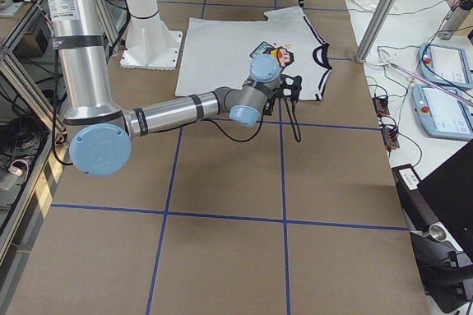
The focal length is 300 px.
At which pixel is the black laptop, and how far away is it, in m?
(446, 210), 0.933 m
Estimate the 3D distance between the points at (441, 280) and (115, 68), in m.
1.466
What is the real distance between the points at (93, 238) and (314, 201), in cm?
74.0
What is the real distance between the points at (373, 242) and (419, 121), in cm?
67.8
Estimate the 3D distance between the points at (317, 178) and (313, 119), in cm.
26.9
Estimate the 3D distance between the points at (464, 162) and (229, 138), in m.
0.728
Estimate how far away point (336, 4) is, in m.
1.713
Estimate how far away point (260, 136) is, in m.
1.198
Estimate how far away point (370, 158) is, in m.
1.146
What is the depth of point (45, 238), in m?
0.974
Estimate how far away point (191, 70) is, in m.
1.401
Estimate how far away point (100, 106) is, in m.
0.613
